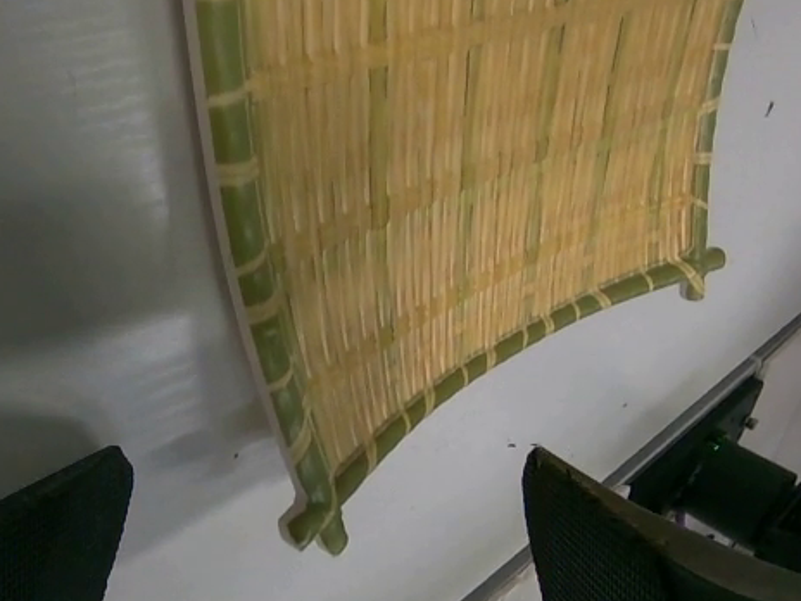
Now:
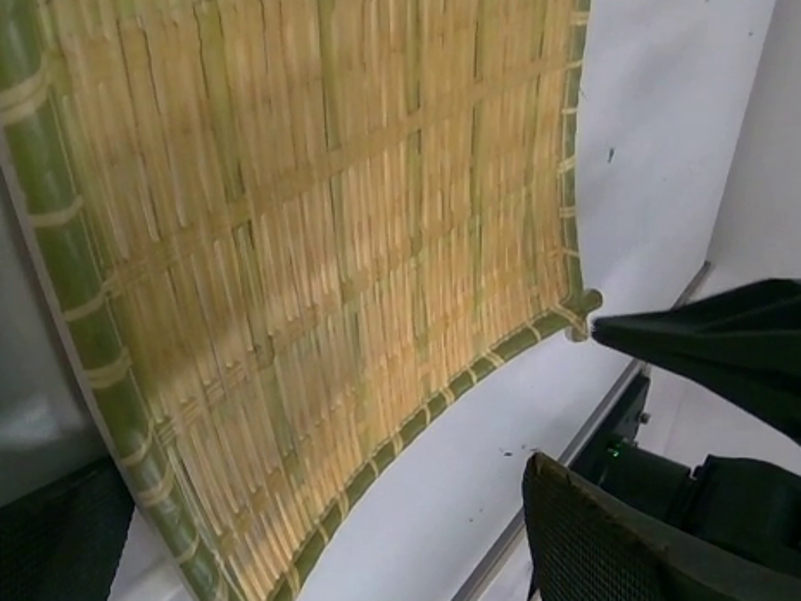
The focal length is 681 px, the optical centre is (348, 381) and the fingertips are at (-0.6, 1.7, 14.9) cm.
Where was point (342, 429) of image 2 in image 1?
[439, 322]
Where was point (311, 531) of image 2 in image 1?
[395, 414]
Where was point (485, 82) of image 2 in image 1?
out of view
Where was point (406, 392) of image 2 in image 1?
[507, 307]
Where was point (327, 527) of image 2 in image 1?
[410, 416]
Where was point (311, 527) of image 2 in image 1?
[396, 410]
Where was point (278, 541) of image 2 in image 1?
[363, 410]
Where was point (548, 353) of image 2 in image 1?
[658, 308]
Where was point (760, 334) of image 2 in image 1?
out of view
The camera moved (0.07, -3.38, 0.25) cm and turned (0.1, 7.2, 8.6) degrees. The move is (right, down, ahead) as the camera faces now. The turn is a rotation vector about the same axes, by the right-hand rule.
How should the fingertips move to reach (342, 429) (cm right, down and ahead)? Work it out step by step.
Match in image 1: (439, 322)
Lens distortion: small
Without the rotation = (439, 322) rotated by (-0.1, -7.2, -8.6) degrees = (344, 317)
Shift in y = 317 - 429 = -112 px
Pixels from centre = 317 - 381 = -64 px
Depth = (focal length × move down - pixels from centre × move ahead) / shift = (681 × (-3.38) - (-64) × 0.25) / (-112) = (-2301.78 - (-16)) / (-112) = -2285.78 / (-112) = 20.4 cm
Right of the camera = (x - centre x) × depth / focal length = (342 - 348) × 20.4 / 681 = -0.2 cm
Down from the camera = (y - centre y) × depth / focal length = (429 - 381) × 20.4 / 681 = 1.4 cm
From the fingertips = (right, down, depth) - fingertips = (-0.2, 1.4, 20.4) - (-0.6, 1.7, 14.9) = (0.4, -0.3, 5.5) cm
If I closed now, would that point be between the fingertips? no
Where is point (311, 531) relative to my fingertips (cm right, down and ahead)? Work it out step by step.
Match in image 1: (395, 414)
Lens distortion: small
Without the rotation = (395, 414) rotated by (-0.1, -7.2, -8.6) degrees = (314, 414)
Shift in y = 414 - 531 = -117 px
Pixels from centre = 414 - 381 = 33 px
Depth = (focal length × move down - pixels from centre × move ahead) / shift = (681 × (-3.38) - 33 × 0.25) / (-117) = (-2301.78 - 8.25) / (-117) = -2310.03 / (-117) = 19.7 cm
Right of the camera = (x - centre x) × depth / focal length = (311 - 348) × 19.7 / 681 = -1.1 cm
Down from the camera = (y - centre y) × depth / focal length = (531 - 381) × 19.7 / 681 = 4.3 cm
From the fingertips = (right, down, depth) - fingertips = (-1.1, 4.3, 19.7) - (-0.6, 1.7, 14.9) = (-0.5, 2.6, 4.8) cm
If I closed now, would that point be between the fingertips? no
